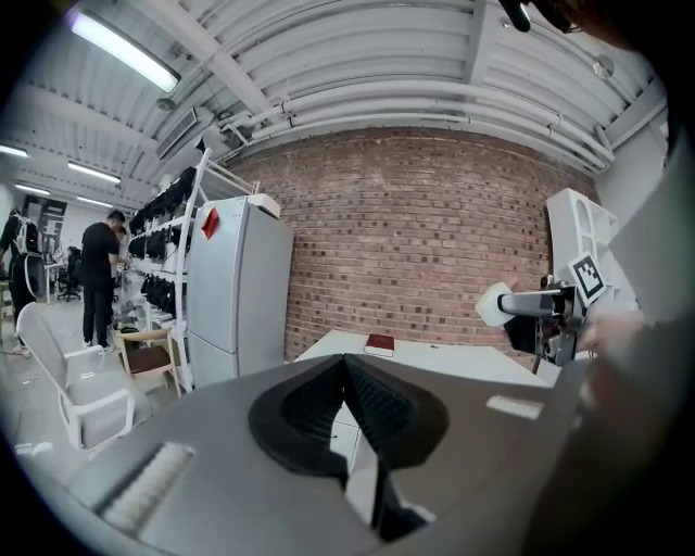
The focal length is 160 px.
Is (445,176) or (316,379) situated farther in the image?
(445,176)

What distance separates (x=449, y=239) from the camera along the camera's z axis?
3.463ft

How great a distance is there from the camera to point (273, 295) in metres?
1.095

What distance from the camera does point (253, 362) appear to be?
0.915 m

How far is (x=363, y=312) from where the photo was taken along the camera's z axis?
1.188 m

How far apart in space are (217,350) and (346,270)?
1.003 m

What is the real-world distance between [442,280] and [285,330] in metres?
1.325

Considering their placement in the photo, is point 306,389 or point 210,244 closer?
point 306,389

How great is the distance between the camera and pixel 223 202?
78.0cm

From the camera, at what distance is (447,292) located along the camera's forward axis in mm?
1043

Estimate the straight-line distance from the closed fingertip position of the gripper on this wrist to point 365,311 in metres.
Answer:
1.104

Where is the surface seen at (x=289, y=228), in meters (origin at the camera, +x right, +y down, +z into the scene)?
(-0.424, -0.365, 1.203)

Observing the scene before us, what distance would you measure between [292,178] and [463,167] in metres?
1.525

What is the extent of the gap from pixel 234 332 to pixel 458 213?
5.495 ft

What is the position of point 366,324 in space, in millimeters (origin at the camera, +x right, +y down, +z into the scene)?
(164, 360, 1178)

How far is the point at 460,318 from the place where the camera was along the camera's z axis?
1.010 meters

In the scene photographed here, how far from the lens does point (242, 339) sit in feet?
2.719

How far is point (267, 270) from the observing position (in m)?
1.014

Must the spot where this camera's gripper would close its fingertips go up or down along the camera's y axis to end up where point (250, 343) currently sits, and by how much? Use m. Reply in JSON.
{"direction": "down", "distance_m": 0.368}

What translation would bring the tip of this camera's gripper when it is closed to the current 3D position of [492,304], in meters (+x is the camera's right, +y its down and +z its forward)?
(0.196, -0.014, 0.068)

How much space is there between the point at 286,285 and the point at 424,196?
1274 millimetres

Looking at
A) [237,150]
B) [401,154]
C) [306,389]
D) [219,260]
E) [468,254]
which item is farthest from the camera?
[237,150]

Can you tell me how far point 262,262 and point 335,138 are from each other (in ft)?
4.521

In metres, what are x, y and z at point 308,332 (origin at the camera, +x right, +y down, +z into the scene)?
(-0.292, 0.472, 1.292)

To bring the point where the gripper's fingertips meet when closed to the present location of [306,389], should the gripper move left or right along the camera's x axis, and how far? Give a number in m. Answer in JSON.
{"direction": "left", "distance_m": 0.025}

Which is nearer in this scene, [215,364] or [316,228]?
[215,364]

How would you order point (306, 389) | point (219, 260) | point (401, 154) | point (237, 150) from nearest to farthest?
point (306, 389) < point (219, 260) < point (401, 154) < point (237, 150)
